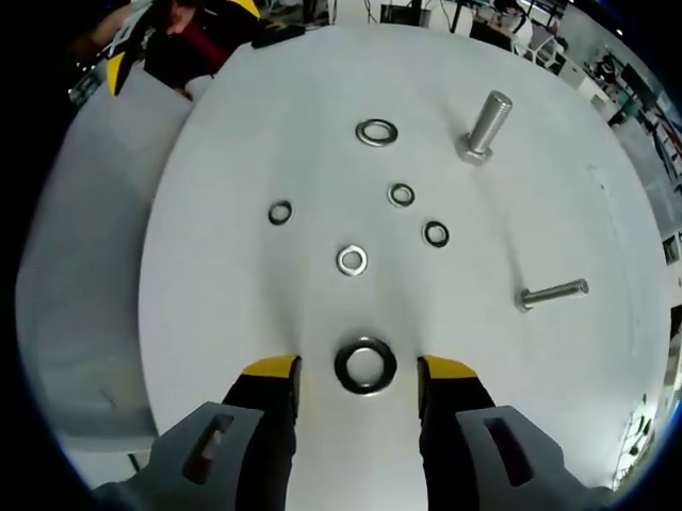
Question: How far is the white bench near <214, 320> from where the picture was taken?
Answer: Roughly 5.0 in from the viewpoint.

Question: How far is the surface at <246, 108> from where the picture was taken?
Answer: Roughly 7.4 in from the viewpoint.

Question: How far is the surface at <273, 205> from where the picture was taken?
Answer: Roughly 5.8 in from the viewpoint.

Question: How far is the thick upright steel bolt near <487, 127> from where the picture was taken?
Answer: Roughly 4.7 in from the viewpoint.

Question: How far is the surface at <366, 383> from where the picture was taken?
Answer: Roughly 4.5 in from the viewpoint.

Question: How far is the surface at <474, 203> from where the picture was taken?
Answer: Roughly 5.6 in from the viewpoint.

